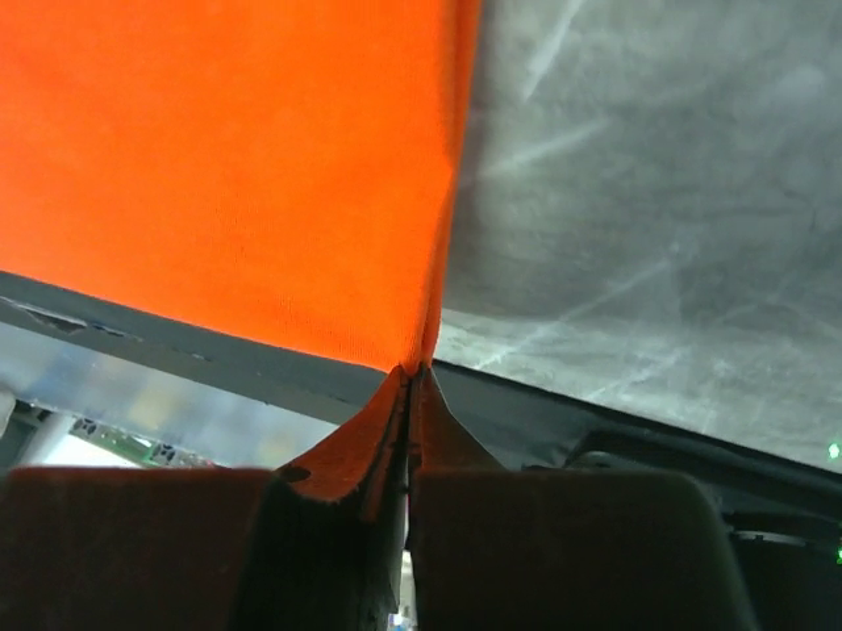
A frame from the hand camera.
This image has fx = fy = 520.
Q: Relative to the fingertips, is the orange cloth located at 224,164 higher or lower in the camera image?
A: higher
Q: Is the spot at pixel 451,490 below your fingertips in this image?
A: yep
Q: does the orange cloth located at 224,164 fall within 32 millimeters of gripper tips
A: nope
